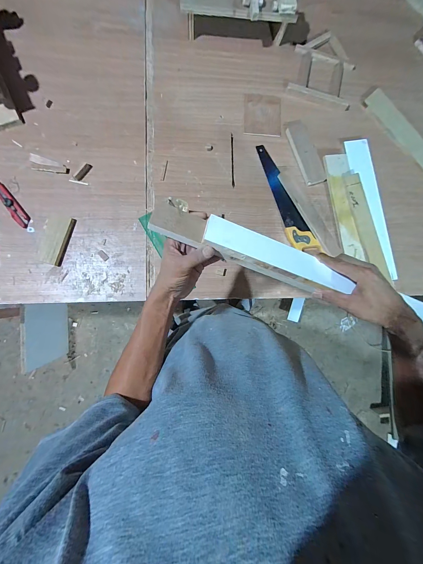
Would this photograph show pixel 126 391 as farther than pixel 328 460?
Yes

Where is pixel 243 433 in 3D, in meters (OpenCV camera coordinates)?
(0.029, 0.135, 0.207)

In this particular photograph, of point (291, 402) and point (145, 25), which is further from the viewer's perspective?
point (145, 25)

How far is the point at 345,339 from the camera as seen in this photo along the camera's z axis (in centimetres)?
150.9

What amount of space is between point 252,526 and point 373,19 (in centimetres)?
138.6

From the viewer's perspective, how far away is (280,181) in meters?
0.72

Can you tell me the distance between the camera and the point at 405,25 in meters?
0.82

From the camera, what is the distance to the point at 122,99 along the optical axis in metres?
0.71

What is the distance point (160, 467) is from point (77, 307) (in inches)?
54.08

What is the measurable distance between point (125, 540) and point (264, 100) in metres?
0.96

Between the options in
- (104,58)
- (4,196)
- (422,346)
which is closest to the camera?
(422,346)

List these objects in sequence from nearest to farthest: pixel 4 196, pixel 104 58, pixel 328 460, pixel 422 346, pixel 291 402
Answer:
pixel 328 460 < pixel 291 402 < pixel 422 346 < pixel 4 196 < pixel 104 58

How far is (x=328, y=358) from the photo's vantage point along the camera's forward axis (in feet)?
4.78

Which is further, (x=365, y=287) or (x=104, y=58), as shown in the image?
(x=104, y=58)

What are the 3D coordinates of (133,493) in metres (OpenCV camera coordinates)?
(-0.058, 0.158, 0.174)

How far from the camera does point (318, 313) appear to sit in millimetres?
1479

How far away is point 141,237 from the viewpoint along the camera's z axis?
2.232 feet

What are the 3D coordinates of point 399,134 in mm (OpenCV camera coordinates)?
(606, -474, 747)

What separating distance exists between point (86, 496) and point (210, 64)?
996 mm

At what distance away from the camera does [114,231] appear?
2.214 feet

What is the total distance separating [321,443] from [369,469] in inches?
1.42

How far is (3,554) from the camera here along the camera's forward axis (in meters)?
0.15

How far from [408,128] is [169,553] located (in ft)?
3.62
